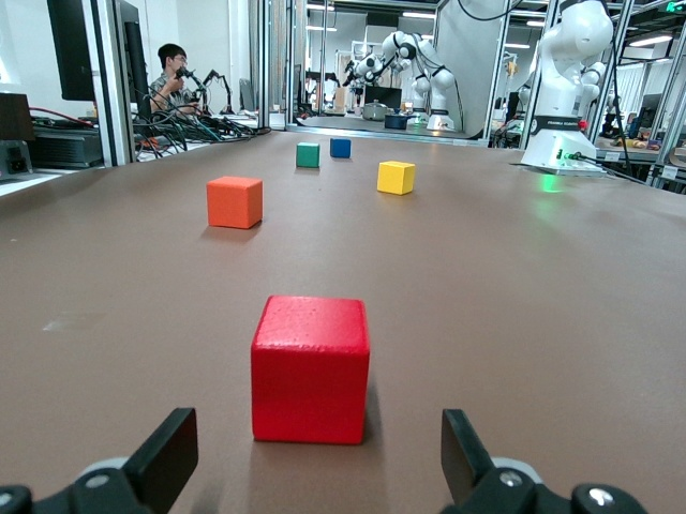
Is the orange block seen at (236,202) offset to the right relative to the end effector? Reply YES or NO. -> NO
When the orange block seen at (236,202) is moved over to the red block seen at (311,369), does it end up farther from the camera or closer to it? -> Closer
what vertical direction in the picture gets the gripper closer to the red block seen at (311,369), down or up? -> Up
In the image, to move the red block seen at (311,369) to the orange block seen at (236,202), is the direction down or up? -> Up
